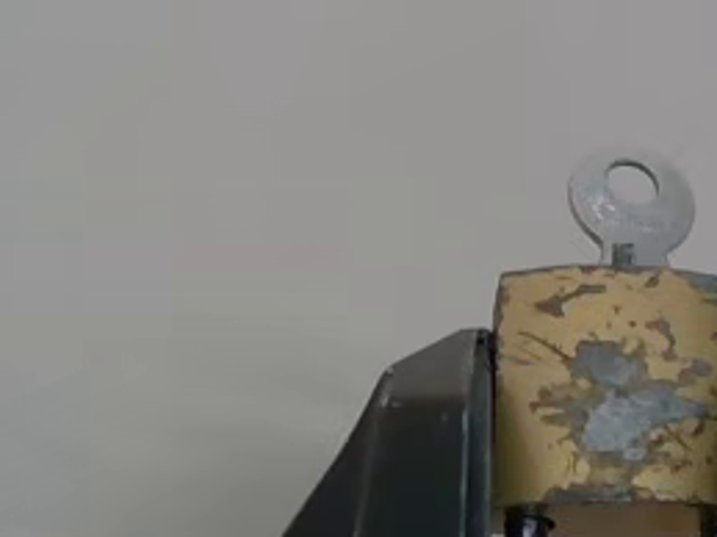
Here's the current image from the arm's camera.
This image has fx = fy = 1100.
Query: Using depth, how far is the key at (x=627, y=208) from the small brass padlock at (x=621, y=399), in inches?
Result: about 1.0 inches
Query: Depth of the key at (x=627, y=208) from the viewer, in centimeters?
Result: about 10.6 centimeters
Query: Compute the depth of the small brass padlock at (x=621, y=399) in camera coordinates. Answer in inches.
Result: about 3.5 inches
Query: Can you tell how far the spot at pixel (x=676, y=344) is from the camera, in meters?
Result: about 0.090 meters
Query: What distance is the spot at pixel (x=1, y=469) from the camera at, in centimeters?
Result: about 12.2 centimeters
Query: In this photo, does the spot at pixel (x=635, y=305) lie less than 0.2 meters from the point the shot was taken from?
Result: yes
